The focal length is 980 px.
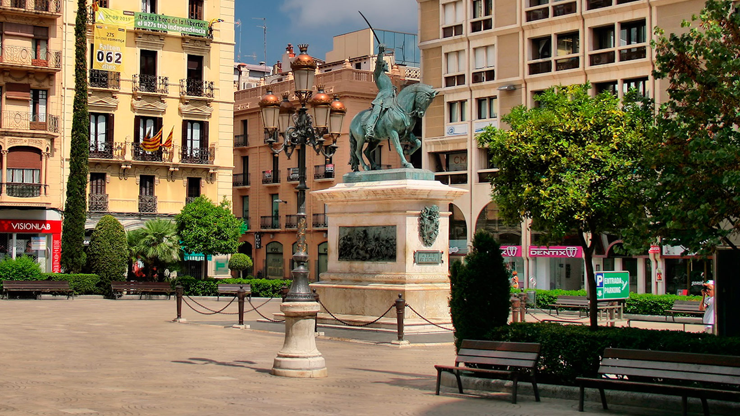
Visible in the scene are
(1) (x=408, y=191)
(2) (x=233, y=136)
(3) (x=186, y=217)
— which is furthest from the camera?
(2) (x=233, y=136)

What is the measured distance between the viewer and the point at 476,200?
168 ft

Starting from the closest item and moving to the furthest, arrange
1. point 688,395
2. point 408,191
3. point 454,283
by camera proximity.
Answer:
point 688,395, point 454,283, point 408,191

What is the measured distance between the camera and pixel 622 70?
45109 millimetres

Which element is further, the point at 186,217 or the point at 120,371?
the point at 186,217

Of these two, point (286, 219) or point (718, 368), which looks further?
point (286, 219)

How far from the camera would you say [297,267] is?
1564cm

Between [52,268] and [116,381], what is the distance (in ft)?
124

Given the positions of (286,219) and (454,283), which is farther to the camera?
(286,219)

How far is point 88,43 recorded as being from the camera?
2049 inches

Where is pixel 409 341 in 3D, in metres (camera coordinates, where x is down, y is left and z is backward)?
(2.78, -0.82, -20.28)

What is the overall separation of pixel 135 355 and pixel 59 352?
1576 millimetres

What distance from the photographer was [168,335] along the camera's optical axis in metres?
22.8

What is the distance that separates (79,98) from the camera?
159ft

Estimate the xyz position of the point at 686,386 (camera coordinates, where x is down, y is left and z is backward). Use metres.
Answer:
(2.05, -3.64, -11.15)

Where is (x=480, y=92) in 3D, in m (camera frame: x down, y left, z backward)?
(-6.08, -5.82, -51.29)

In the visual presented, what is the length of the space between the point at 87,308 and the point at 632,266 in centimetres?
2537

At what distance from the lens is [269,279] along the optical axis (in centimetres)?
4713

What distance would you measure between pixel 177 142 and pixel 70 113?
603cm

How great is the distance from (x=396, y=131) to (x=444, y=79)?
30800 mm

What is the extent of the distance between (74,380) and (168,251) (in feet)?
108

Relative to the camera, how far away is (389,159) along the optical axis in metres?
64.2

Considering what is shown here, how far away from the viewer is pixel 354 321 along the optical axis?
22.7 meters
